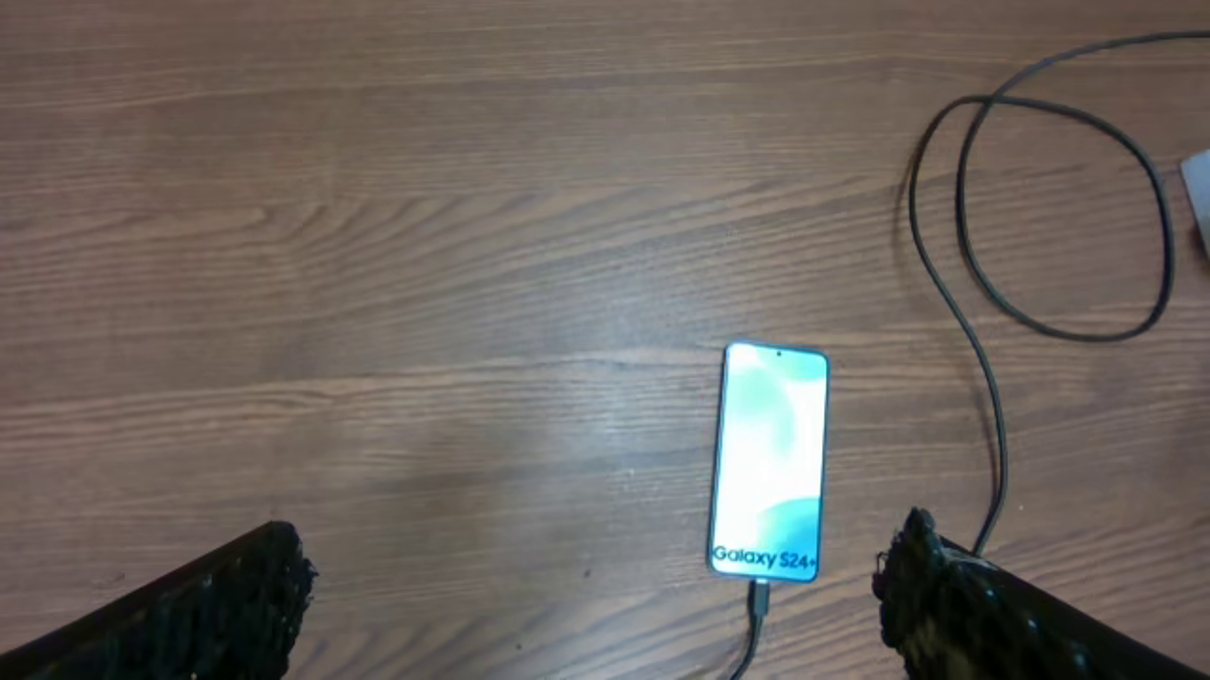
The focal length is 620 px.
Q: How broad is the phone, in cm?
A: 7.4
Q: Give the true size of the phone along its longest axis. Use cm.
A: 15.7
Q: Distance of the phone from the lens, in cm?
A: 41.5
